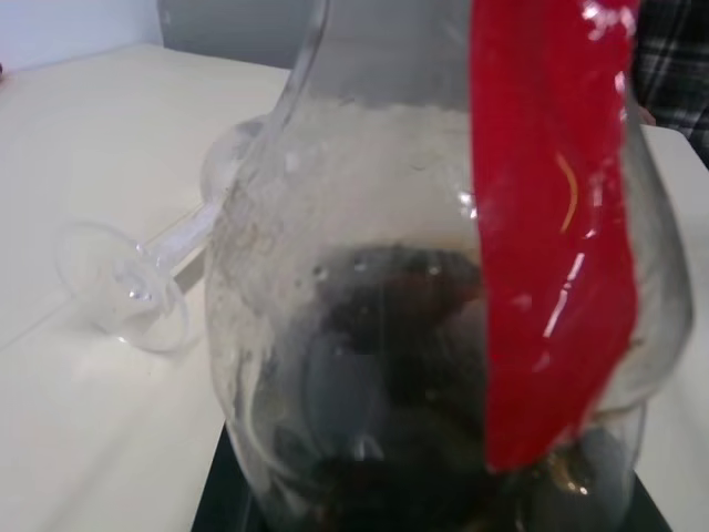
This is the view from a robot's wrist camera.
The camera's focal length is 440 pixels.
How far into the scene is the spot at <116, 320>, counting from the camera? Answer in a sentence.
Looking through the camera, the spot at <116, 320> is about 20.9 cm away.
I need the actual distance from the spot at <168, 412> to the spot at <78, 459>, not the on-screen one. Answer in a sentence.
The actual distance between the spot at <168, 412> and the spot at <78, 459> is close to 3.3 cm.
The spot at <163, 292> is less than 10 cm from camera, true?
no
